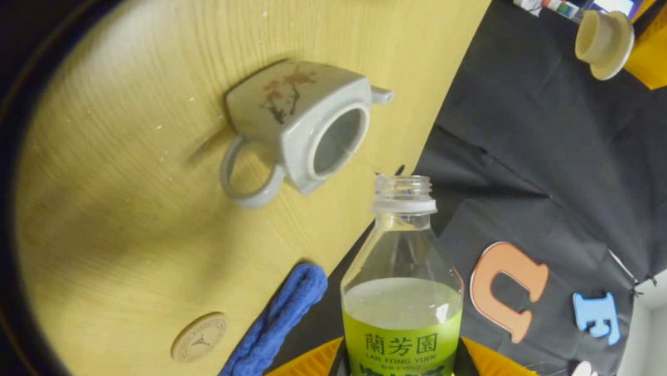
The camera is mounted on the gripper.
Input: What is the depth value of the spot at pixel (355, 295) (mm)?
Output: About 99 millimeters from the camera.
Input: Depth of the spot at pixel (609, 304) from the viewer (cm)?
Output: Around 58.7 centimeters.
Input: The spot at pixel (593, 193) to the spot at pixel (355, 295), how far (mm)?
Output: Roughly 1104 millimeters in a straight line.
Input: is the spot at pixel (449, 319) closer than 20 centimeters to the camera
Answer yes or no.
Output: Yes
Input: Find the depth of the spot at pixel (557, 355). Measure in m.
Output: Its depth is about 0.483 meters.
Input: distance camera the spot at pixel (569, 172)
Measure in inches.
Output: About 26.9 inches from the camera.
